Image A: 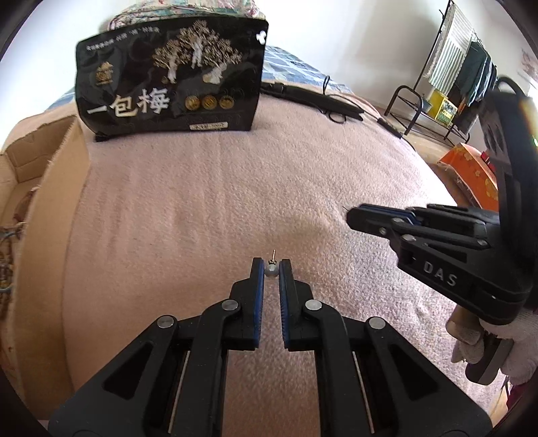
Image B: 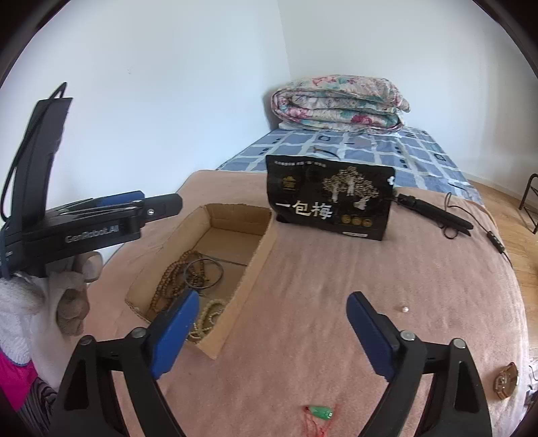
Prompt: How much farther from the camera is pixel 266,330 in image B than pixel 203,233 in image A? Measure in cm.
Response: 11.4

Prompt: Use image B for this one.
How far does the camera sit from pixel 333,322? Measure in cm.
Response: 25.6

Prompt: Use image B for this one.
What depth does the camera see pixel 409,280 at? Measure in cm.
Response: 27.7

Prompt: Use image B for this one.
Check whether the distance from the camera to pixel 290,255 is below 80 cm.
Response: Yes

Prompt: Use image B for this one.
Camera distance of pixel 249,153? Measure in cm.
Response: 84.7

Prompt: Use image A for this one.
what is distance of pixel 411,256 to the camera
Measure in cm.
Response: 8.8

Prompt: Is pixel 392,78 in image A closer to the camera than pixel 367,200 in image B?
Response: No

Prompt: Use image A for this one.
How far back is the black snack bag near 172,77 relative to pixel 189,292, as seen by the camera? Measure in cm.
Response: 5.4

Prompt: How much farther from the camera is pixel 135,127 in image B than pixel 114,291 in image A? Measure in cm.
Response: 32.3

